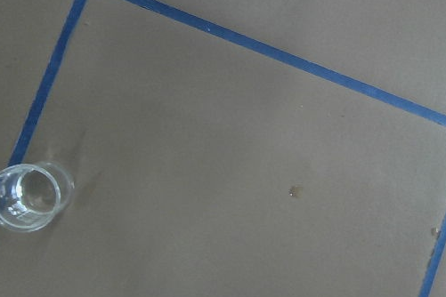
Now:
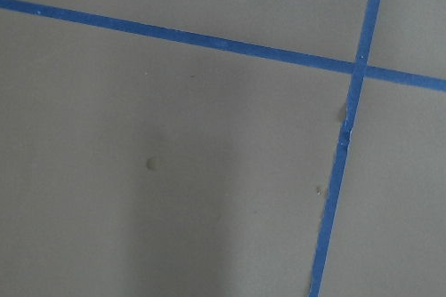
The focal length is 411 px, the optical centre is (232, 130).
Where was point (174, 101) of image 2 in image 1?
[324, 136]
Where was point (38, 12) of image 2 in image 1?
[208, 30]
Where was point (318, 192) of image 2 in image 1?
[431, 233]
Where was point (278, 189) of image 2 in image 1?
[400, 227]
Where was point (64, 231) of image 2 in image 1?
[200, 247]
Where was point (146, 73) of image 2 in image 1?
[302, 106]
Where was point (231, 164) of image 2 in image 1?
[365, 200]
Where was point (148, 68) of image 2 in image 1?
[304, 102]
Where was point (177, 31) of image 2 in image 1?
[335, 73]
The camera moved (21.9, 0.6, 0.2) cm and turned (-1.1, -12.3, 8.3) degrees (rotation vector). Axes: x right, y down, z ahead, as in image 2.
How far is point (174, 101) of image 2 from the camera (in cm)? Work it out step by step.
In image 1: (324, 136)
Lens distortion: small
Without the rotation = (324, 136) rotated by (1.1, 12.3, -8.3) degrees = (422, 107)
Parallax in x = 422 - 174 = 248 px
Pixels from centre = 422 - 232 = 190 px
Depth = (focal length * move right - pixels from centre * move ahead) / parallax = (411 * 21.9 - 190 * 0.2) / 248 = (9000.9 - 38) / 248 = 8962.9 / 248 = 36.1 cm
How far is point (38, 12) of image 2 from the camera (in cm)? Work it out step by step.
In image 1: (208, 30)
Lens distortion: small
Without the rotation = (208, 30) rotated by (1.1, 12.3, -8.3) degrees = (282, 19)
Parallax in x = 282 - 38 = 244 px
Pixels from centre = 282 - 232 = 50 px
Depth = (focal length * move right - pixels from centre * move ahead) / parallax = (411 * 21.9 - 50 * 0.2) / 244 = (9000.9 - 10) / 244 = 8990.9 / 244 = 36.8 cm
